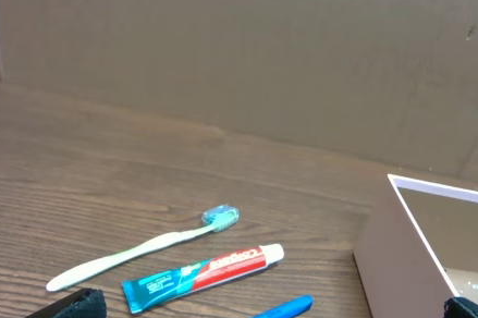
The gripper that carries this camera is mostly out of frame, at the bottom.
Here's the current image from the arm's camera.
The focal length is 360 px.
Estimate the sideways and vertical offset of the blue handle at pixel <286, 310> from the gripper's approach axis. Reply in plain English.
Aligning the claw with the blue handle at pixel <286, 310> in the gripper frame takes 1.3 centimeters to the right and 15.0 centimeters down.
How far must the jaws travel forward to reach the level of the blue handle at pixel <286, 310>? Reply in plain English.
Moving straight along its axis, the tool tip reaches the level of the blue handle at pixel <286, 310> after 14.7 centimeters.
